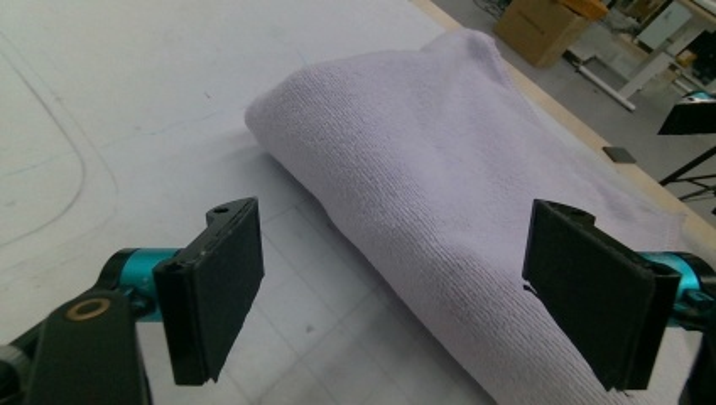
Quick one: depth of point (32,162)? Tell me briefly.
The camera is 124 mm from point (32,162).
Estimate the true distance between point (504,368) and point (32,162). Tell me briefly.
Around 172 mm, point to point.
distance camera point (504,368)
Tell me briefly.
Roughly 117 mm.
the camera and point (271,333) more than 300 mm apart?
Nope
